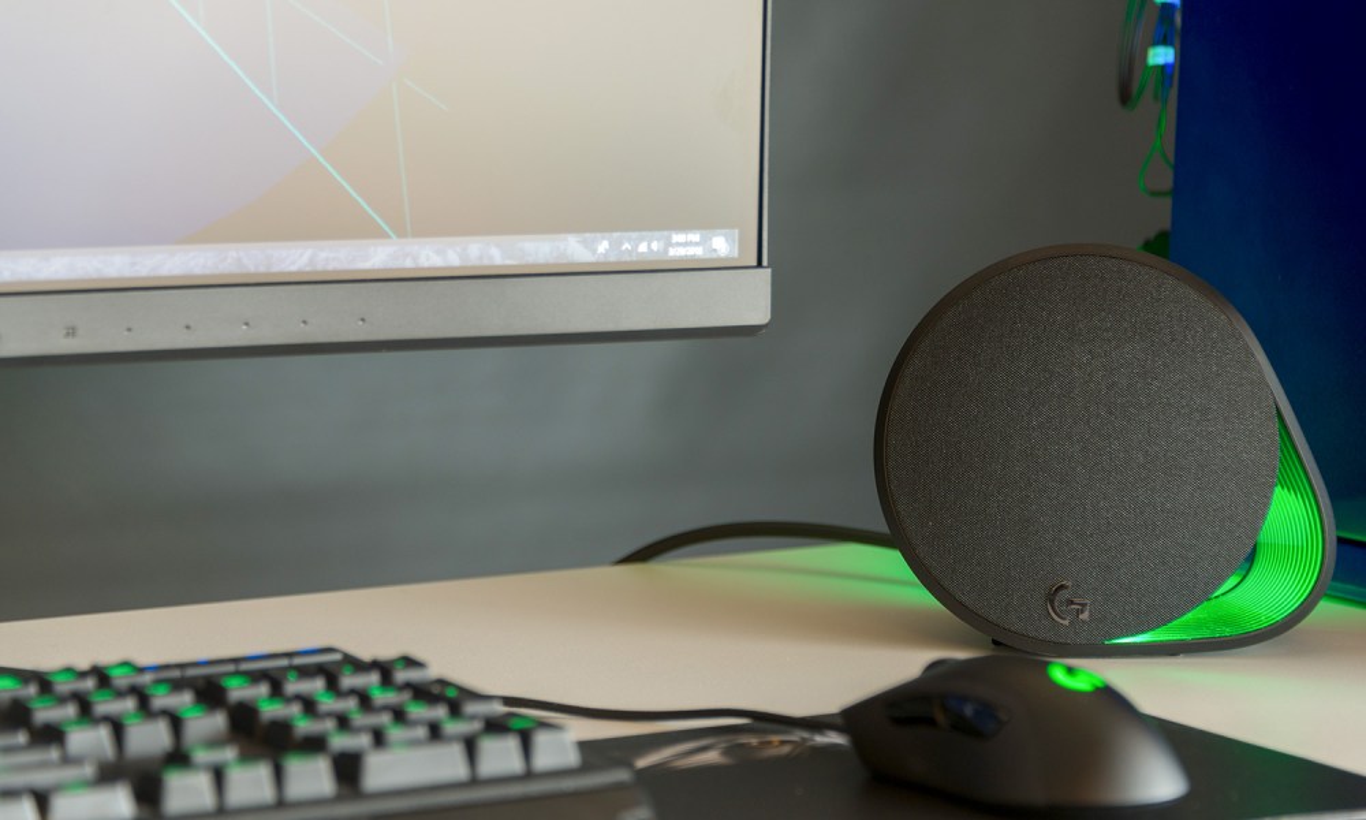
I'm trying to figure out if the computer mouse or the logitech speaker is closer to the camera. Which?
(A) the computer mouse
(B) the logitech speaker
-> A
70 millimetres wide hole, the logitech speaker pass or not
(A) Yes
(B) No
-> B
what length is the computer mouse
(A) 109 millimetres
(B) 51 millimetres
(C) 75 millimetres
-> A
